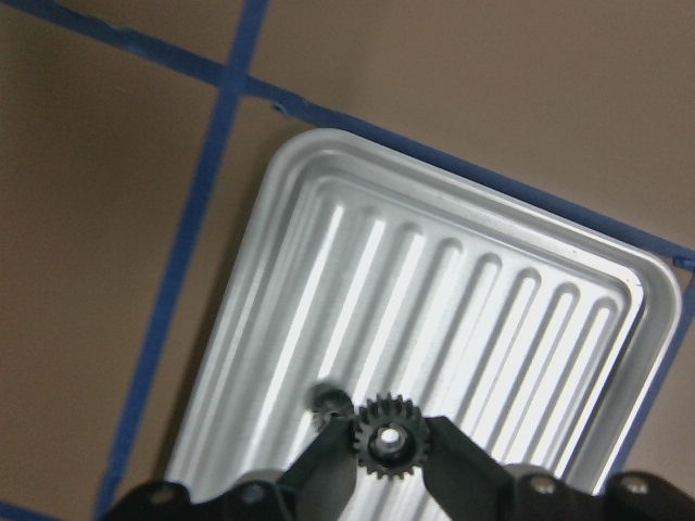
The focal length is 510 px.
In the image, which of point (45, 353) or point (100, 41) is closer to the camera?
point (100, 41)

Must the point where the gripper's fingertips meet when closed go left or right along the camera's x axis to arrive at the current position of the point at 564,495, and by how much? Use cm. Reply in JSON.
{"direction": "right", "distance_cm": 3.2}

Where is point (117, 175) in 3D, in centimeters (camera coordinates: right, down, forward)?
(-10.5, -3.9, 22.8)

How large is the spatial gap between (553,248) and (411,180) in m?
0.074

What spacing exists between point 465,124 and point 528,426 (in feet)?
0.493

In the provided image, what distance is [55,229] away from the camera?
0.232 meters

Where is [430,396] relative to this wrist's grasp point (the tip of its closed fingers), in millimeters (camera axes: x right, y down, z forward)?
(28, 9, 87)

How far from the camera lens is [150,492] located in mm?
100

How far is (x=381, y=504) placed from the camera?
25.7cm

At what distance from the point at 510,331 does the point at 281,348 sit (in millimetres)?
110

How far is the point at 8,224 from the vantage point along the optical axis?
0.231 meters

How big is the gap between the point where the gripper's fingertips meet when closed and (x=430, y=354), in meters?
0.089

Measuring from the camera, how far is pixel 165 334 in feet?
0.790

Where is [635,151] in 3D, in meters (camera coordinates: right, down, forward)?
(0.132, -0.050, 0.232)

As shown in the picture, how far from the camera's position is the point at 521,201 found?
0.768 ft

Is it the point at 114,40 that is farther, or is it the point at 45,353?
the point at 45,353

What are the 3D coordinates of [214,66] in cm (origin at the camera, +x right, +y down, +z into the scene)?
(-5.9, -8.5, 22.2)

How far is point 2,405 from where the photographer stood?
0.245m

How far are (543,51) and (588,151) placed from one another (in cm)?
4.9

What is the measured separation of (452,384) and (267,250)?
11.0cm

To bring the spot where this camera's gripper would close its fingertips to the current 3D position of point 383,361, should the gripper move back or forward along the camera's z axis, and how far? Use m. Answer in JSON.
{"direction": "forward", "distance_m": 0.083}

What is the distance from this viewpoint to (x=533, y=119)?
229 millimetres

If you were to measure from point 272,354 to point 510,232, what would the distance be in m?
0.126

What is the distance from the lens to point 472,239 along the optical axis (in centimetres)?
23.5
